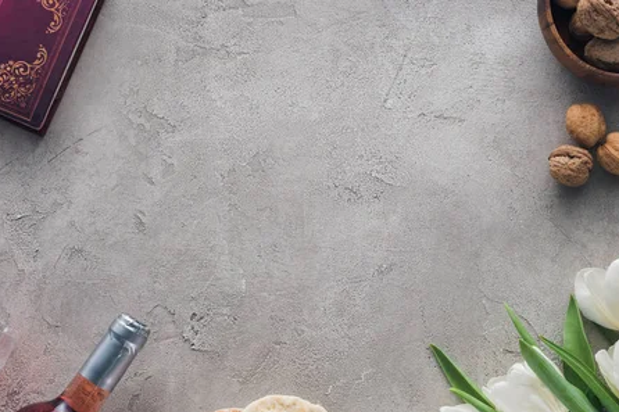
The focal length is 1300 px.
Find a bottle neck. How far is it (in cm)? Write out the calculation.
Position in the image: (106, 366)
Endpoints: (75, 411), (136, 321)
Span in pixels = √((136 − 75)² + (411 − 321)²) = 109 px
True span ≈ 8.7 cm
Distance from the camera = focal length × true span / span in pixels = 1300 × 8.7 / 109 = 103.8 cm
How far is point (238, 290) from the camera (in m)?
1.18
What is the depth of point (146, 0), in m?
1.20
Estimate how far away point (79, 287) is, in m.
1.18
